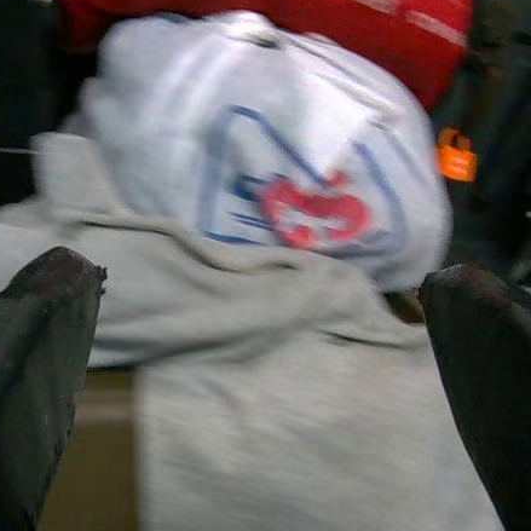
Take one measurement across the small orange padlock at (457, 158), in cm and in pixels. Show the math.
True size ≈ 8.5 cm
Edges: (457, 131), (457, 180)
Apparent size = 180 - 131 = 49 px
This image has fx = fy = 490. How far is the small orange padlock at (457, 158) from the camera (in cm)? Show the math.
Distance = focal length × true size / apparent size = 490 × 8.5 / 49 = 85.0 cm
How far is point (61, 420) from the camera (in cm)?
8.0
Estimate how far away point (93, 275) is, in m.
0.099
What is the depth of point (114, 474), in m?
0.249
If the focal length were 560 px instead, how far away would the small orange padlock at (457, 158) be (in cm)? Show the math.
Distance = focal length × true size / apparent size = 560 × 8.5 / 49 = 97.1 cm
